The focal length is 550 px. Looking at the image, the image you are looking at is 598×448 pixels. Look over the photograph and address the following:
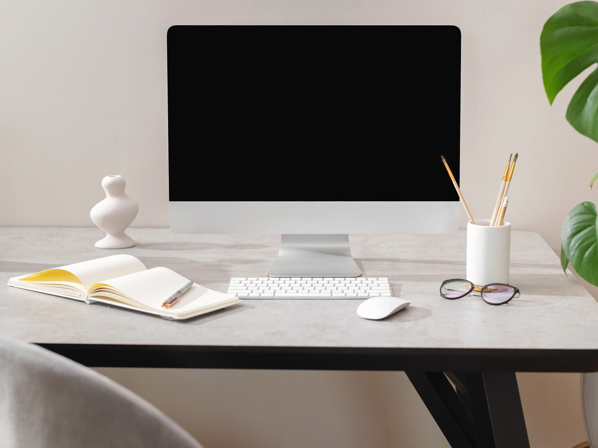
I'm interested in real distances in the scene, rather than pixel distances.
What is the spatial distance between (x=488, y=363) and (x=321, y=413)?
0.93 m

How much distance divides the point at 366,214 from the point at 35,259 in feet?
2.36

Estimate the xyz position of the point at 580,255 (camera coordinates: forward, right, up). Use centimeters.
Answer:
(82, 43, -5)

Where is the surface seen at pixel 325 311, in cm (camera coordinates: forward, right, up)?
(89, 4, -14)

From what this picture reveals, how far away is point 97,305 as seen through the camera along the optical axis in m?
0.93

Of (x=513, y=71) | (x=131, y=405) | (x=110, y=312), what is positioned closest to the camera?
(x=131, y=405)

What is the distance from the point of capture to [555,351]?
72cm

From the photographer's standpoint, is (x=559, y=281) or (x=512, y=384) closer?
(x=512, y=384)

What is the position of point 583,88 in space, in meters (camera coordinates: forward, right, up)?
(0.73, 0.39, 0.18)

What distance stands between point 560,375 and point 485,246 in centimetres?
79

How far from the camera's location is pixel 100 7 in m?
1.47

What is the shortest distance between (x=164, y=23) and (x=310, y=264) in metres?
0.80

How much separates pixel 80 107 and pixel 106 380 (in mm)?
1216

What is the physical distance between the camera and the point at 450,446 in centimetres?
155

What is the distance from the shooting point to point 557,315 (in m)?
0.84

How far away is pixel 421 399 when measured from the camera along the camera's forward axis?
1.47 m

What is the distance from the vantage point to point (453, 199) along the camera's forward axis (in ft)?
3.55

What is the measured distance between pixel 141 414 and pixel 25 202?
4.25ft

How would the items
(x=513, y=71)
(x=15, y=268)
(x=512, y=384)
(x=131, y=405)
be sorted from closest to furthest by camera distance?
(x=131, y=405) → (x=512, y=384) → (x=15, y=268) → (x=513, y=71)

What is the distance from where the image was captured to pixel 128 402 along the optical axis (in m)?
0.47

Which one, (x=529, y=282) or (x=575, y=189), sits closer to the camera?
(x=529, y=282)

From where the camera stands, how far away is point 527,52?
1380mm

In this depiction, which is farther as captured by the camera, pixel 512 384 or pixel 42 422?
pixel 512 384
